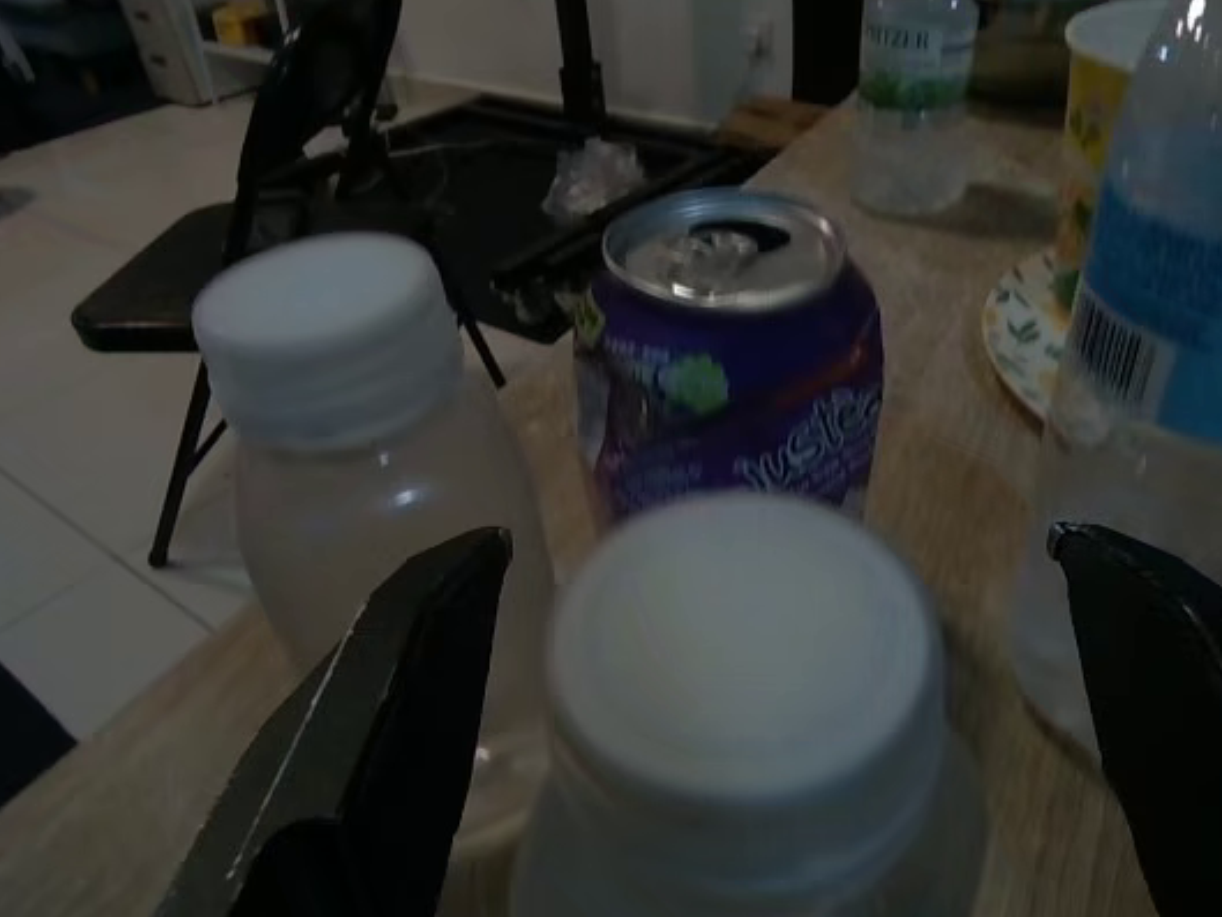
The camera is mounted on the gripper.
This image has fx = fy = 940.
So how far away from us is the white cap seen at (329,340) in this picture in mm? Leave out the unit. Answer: 132
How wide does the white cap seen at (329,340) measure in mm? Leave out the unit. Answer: 36
